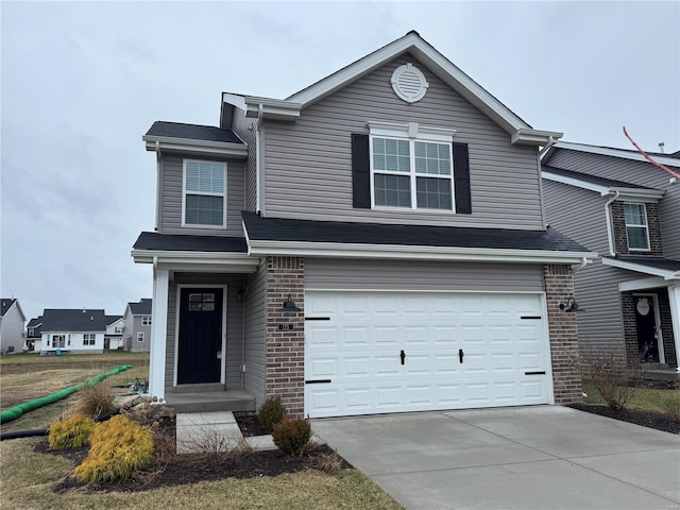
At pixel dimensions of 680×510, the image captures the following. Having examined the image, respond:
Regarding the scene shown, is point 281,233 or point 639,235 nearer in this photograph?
point 281,233

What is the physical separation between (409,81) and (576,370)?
23.5 ft

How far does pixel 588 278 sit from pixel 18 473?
56.1 ft

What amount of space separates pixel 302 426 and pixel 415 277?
14.0 feet

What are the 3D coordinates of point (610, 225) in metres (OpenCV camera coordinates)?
(9.15, -0.99, 16.62)

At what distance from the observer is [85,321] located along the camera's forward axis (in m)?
61.5

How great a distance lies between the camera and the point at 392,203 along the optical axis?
34.3 feet

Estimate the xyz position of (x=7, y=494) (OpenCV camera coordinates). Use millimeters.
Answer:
(-3499, 2525, 5176)

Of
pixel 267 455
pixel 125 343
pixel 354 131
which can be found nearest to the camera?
pixel 267 455

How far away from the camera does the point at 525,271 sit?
33.8 ft

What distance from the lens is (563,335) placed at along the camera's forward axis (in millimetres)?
10250

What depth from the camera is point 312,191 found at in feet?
32.5

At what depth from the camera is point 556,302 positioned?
407 inches

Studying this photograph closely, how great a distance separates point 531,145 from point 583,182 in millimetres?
7196

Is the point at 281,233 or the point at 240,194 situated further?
the point at 240,194

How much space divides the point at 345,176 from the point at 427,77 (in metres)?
3.25

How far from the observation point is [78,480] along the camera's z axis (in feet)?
17.9

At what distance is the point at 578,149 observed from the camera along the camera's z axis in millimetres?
20172

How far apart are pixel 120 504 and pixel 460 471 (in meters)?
3.65

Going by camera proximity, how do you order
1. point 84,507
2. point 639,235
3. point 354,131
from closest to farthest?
point 84,507
point 354,131
point 639,235

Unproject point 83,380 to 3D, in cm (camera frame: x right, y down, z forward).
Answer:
(-916, 449, 1753)

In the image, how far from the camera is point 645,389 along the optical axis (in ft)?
42.8

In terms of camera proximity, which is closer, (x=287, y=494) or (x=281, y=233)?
(x=287, y=494)
